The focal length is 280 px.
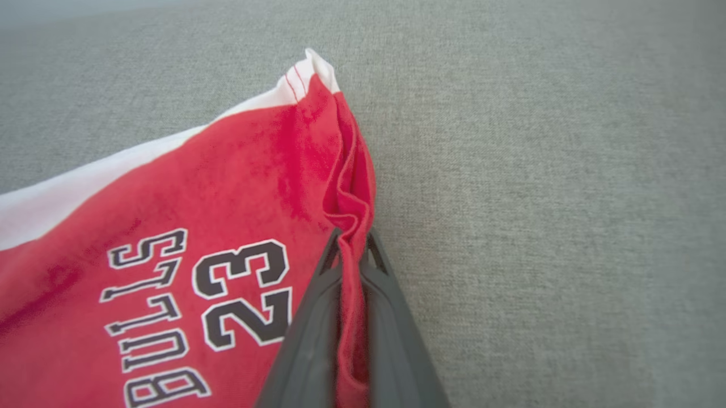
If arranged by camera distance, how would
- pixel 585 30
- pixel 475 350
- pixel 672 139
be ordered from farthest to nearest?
1. pixel 585 30
2. pixel 672 139
3. pixel 475 350

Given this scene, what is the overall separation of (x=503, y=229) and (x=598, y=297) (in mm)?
41

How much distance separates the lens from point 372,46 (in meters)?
0.151

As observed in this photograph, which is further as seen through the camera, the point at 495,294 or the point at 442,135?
the point at 442,135

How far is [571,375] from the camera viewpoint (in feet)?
0.299

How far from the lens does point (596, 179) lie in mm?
112

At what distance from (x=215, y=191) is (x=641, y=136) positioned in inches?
7.47

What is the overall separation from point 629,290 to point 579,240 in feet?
0.080

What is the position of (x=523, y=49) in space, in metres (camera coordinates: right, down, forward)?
(0.084, -0.093, 0.141)

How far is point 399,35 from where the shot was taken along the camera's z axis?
15.3 cm

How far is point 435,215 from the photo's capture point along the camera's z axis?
0.368 feet

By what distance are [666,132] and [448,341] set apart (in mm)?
137

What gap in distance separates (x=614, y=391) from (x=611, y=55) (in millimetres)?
159

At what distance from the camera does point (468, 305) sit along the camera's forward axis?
100 millimetres

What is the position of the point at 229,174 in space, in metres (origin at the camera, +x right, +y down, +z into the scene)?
(-0.059, -0.022, 0.120)

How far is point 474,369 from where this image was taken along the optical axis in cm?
9.4

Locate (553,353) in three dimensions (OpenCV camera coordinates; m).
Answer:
(0.066, 0.044, 0.094)

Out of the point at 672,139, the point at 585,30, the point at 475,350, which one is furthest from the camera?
the point at 585,30

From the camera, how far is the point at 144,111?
0.484 ft

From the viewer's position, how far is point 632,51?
13.6 centimetres

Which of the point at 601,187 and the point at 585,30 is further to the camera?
the point at 585,30

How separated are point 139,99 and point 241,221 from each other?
0.112m

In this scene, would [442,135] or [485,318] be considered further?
[442,135]
